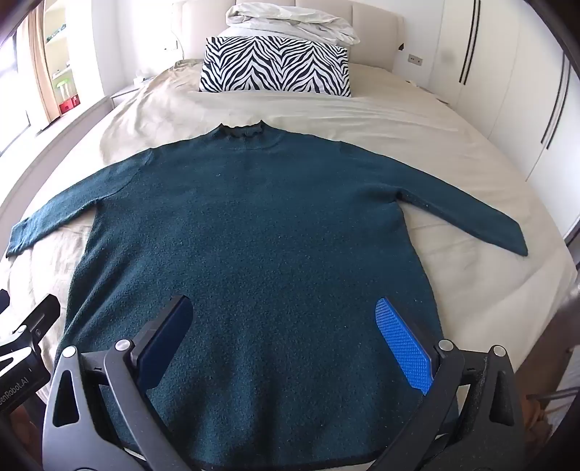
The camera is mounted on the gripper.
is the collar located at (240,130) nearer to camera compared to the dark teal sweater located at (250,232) no
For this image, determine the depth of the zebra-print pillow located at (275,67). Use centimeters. ~71.1 cm
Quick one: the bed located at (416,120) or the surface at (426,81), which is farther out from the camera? the surface at (426,81)
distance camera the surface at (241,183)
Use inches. ~12.7 in
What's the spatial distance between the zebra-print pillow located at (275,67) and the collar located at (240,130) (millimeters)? ~540 mm
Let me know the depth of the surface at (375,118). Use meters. ~0.623 m
